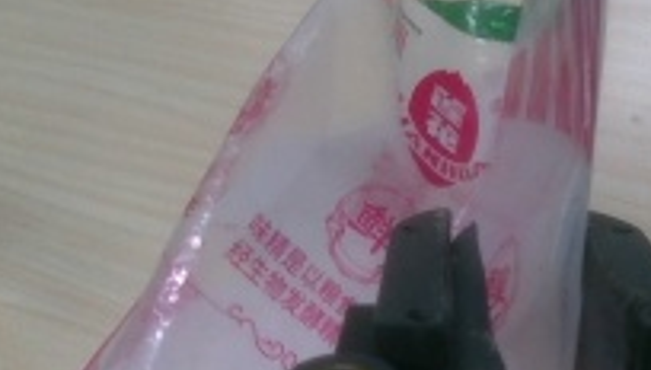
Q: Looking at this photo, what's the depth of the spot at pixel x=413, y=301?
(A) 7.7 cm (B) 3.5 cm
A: A
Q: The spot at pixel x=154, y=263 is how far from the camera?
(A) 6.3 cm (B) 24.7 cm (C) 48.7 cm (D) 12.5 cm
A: B
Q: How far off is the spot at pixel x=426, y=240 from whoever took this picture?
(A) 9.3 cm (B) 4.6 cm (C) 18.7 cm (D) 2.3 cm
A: A
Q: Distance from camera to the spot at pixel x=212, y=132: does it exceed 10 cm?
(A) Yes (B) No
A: A
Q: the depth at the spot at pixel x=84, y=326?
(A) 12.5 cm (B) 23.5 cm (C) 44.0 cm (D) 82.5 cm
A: B
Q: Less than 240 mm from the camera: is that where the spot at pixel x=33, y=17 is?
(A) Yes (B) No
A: B
